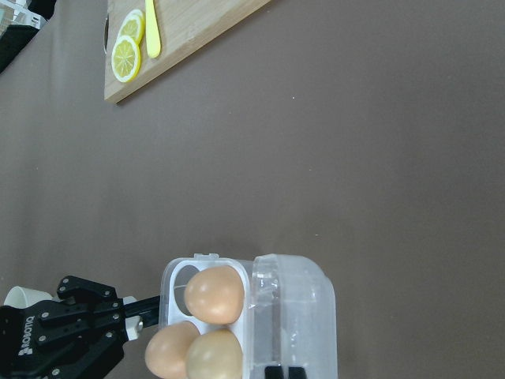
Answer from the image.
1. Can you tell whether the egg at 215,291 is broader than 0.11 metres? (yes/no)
No
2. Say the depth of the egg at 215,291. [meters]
0.259
